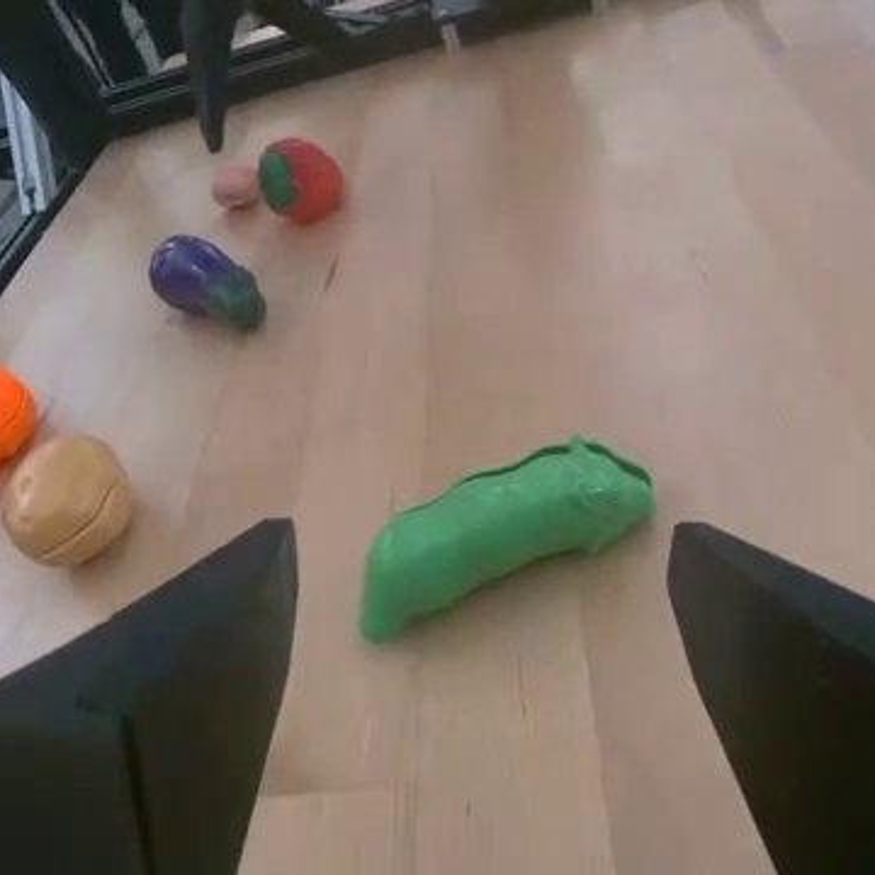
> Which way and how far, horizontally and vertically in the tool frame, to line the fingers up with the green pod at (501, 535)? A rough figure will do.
right 1 cm, then down 5 cm
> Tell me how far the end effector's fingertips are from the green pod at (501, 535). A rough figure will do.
12 cm
